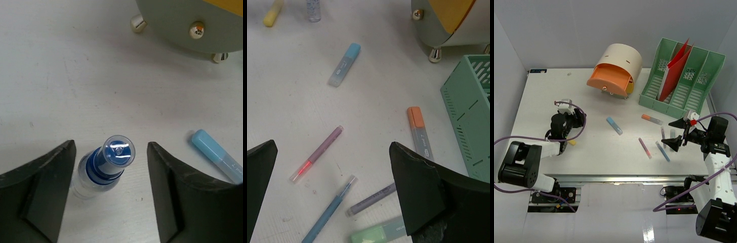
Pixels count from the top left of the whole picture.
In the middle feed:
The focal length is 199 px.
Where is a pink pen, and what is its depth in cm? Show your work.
Location: (318, 153)
Edge pixels: (291, 181), (342, 127)
Apparent size = √((342 - 291)² + (181 - 127)²) = 74 px
True size ≈ 12.2 cm
Depth = focal length × true size / apparent size = 199 × 12.2 / 74 = 32.8 cm
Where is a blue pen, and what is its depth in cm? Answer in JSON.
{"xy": [329, 209], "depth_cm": 27.8}
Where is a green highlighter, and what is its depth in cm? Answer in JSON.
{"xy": [381, 234], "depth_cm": 25.7}
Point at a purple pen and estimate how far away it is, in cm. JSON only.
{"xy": [373, 197], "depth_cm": 28.7}
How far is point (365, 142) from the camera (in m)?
0.336
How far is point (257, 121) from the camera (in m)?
0.355
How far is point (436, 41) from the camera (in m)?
0.376
